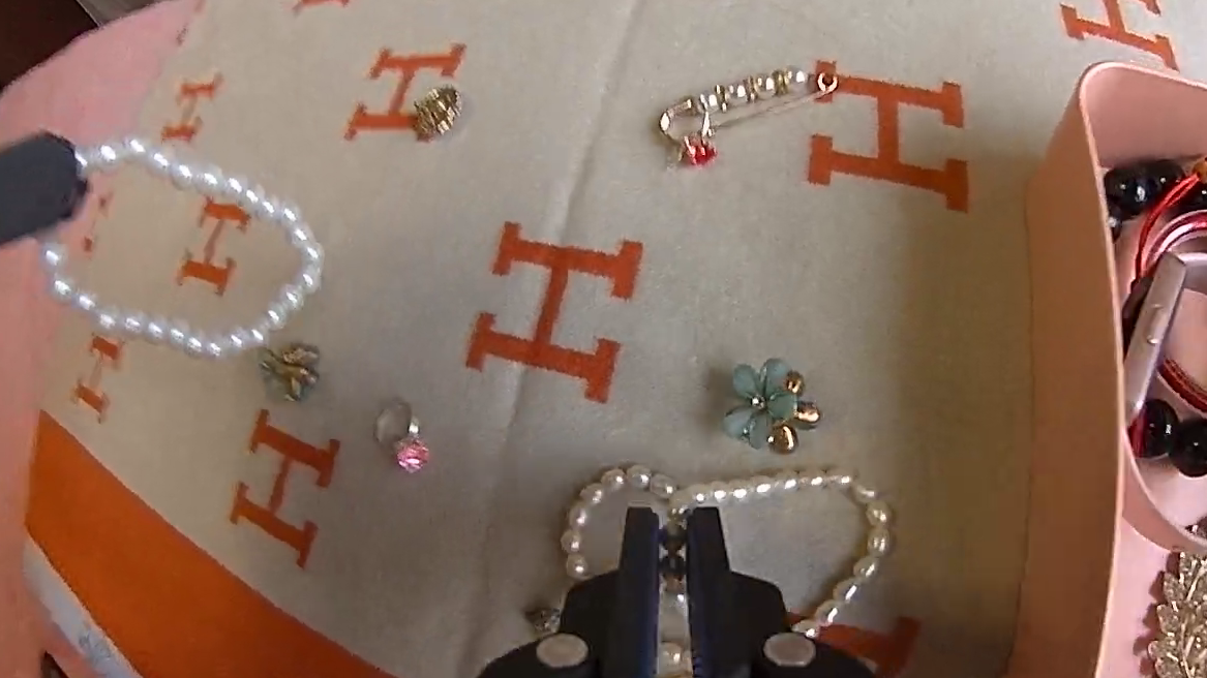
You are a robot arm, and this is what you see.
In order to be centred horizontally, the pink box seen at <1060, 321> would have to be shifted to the left.
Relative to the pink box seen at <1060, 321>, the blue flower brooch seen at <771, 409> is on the left in the image.
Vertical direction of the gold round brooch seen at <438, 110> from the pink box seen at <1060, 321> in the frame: up
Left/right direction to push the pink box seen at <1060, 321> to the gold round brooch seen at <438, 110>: left.
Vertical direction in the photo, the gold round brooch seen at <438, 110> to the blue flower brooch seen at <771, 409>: down.
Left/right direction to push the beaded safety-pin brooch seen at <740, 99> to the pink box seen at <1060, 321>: right.
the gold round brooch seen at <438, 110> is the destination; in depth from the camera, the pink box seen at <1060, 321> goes farther
